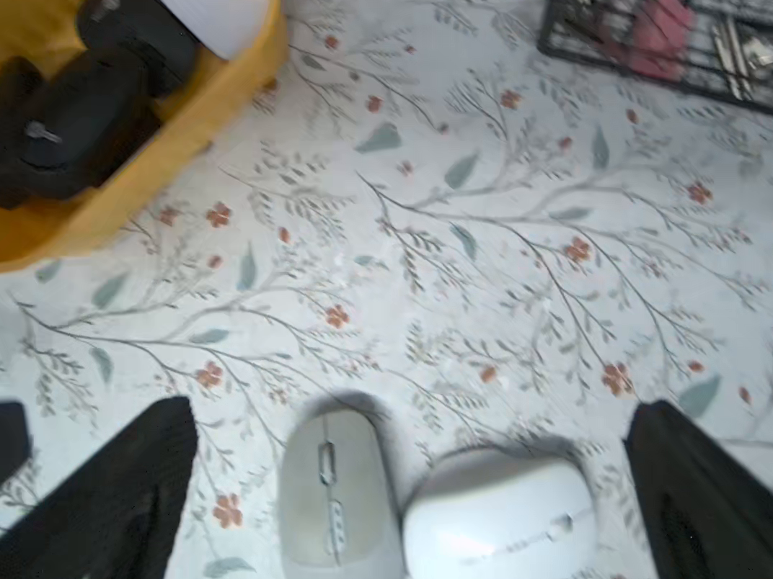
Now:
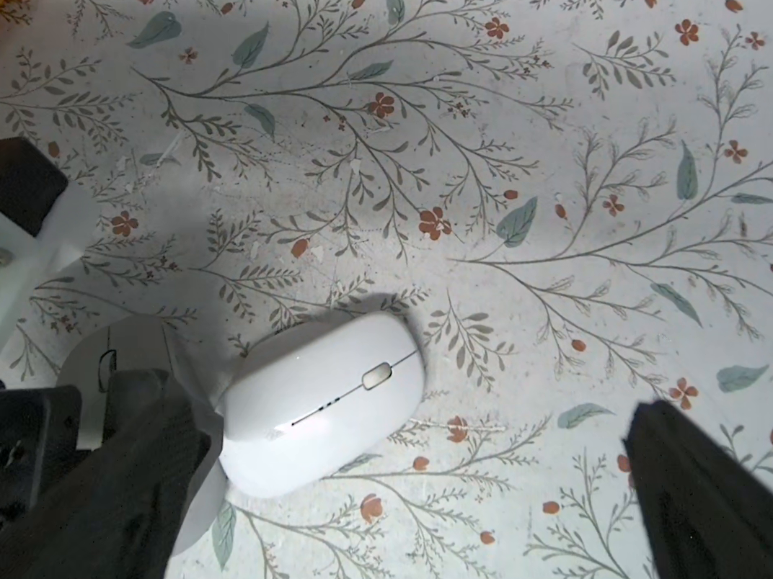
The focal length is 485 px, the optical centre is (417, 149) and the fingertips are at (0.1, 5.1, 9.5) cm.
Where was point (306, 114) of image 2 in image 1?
[506, 245]
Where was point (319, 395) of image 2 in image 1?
[508, 533]
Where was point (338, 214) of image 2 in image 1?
[526, 349]
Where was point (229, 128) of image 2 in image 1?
[435, 245]
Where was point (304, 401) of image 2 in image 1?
[494, 536]
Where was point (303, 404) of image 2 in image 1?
[494, 539]
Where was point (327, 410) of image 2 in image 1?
[516, 553]
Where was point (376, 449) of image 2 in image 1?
out of view
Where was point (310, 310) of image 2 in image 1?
[492, 436]
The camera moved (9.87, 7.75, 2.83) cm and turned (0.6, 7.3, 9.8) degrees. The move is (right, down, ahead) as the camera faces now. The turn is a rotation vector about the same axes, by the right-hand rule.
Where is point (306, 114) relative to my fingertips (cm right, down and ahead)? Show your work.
Same point in image 1: (506, 245)
Lens distortion: small
Corrected for the turn = (506, 245) rotated by (-0.6, -7.3, -9.8) degrees = (459, 237)
Shift in x = 459 − 306 = 153 px
Pixels from centre = 459 − 417 = 42 px
Depth = (focal length × move right − pixels from centre × move ahead) ÷ shift = (485 × 9.87 − 42 × 2.83) ÷ 153 = (4786.95 − 118.86) ÷ 153 = 4668.09 ÷ 153 = 30.5 cm
Right of the camera ≈ -7.0 cm
Down from the camera ≈ -2.0 cm
Offset = (right, down, depth) − fingertips = (-7.0, -2.0, 30.5) − (0.1, 5.1, 9.5) = (-7.1, -7.1, 21.0) cm
Between the fingers? no
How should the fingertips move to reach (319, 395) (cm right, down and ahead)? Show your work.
Same point in image 1: (508, 533)
Lens distortion: small
Corrected for the turn = (508, 533) rotated by (-0.6, -7.3, -9.8) degrees = (509, 516)
Shift in x = 509 − 319 = 190 px
Pixels from centre = 509 − 417 = 92 px
Depth = (focal length × move right − pixels from centre × move ahead) ÷ shift = (485 × 9.87 − 92 × 2.83) ÷ 190 = (4786.95 − 260.36) ÷ 190 = 4526.59 ÷ 190 = 23.8 cm
Right of the camera ≈ -4.8 cm
Down from the camera ≈ 11.2 cm
Offset = (right, down, depth) − fingertips = (-4.8, 11.2, 23.8) − (0.1, 5.1, 9.5) = (-4.9, 6.1, 14.3) cm
Between the fingers? no
